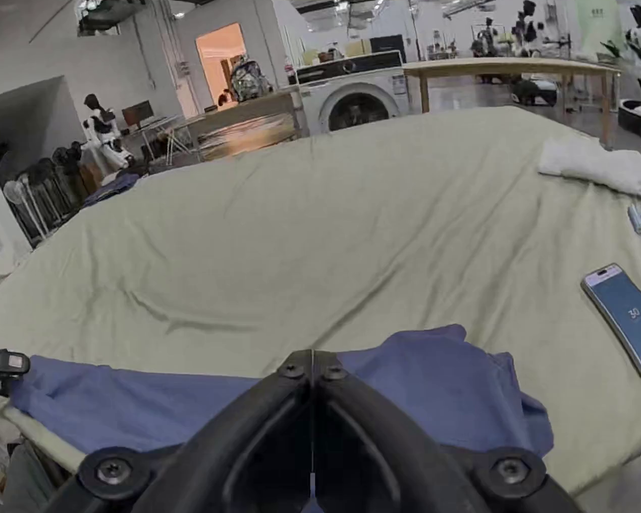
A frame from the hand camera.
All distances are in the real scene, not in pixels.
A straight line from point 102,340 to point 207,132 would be 1.71 meters long.
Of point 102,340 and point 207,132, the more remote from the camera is point 207,132.
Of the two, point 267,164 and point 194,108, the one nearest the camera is point 267,164.
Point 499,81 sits 4.72 meters from the camera.
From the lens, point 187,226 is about 0.62 meters away.
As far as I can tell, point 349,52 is 6.42 meters from the camera.
